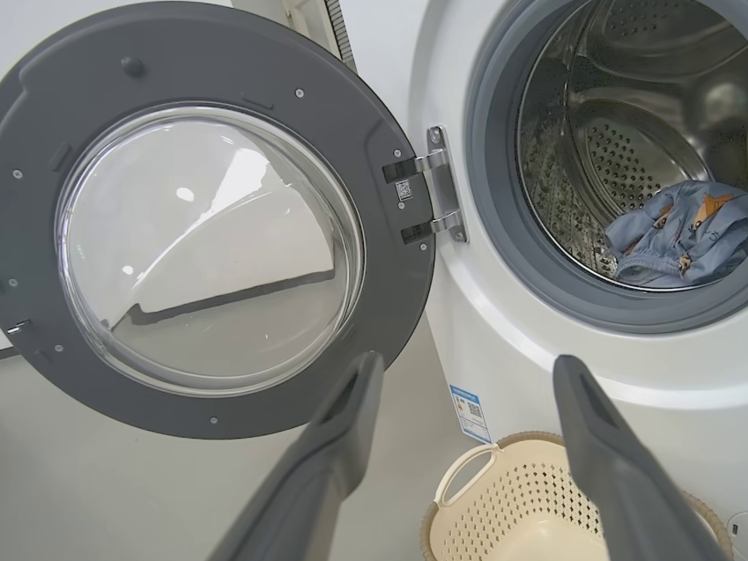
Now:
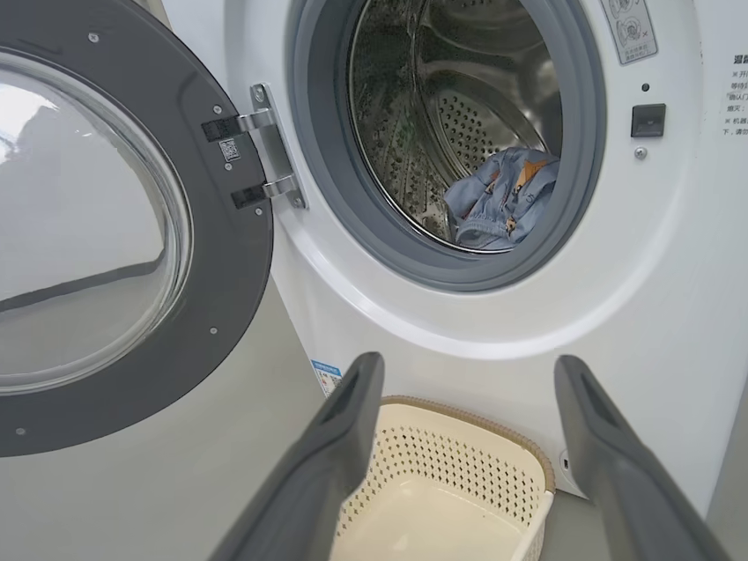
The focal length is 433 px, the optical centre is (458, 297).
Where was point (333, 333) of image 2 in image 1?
[477, 362]
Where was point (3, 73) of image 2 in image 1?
[228, 128]
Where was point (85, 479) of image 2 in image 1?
[243, 476]
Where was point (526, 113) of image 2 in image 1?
[689, 139]
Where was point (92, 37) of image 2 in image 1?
[299, 93]
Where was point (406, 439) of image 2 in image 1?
[546, 476]
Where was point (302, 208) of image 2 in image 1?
[463, 242]
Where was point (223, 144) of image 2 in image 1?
[399, 185]
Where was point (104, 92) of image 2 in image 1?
[307, 139]
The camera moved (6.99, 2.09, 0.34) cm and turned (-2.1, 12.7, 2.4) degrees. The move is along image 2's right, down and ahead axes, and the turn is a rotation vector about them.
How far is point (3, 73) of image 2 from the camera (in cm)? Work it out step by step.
Match in image 1: (228, 128)
Lens distortion: too large to triangulate
Estimated depth ≈ 31.5 cm
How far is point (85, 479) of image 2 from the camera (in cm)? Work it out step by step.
Match in image 1: (243, 476)
Lens distortion: too large to triangulate
Estimated depth ≈ 67.5 cm
